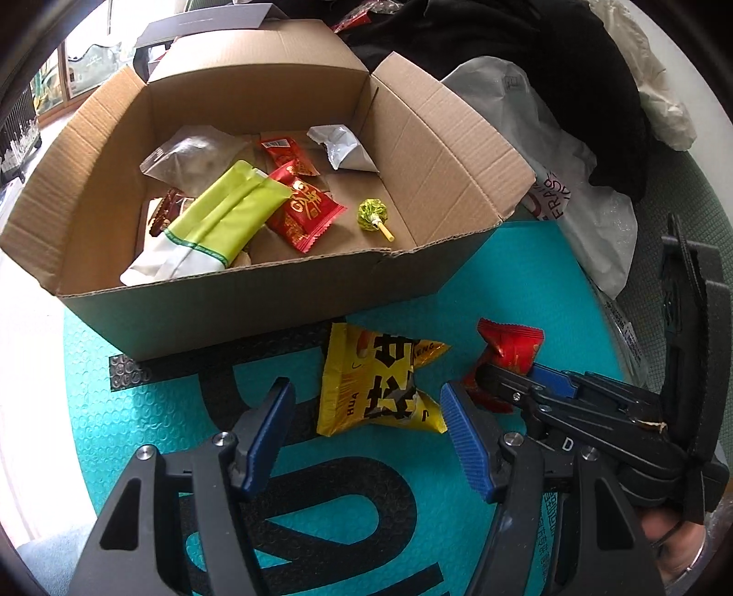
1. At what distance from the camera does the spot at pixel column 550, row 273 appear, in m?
Approximately 0.29m.
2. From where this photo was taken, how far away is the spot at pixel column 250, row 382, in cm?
It's 15cm away.
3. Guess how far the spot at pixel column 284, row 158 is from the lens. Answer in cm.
Estimated at 22cm.
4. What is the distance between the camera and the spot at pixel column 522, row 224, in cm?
It's 30cm away.
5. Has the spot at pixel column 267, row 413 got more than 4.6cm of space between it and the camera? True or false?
True.
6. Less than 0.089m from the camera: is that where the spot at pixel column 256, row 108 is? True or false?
False.
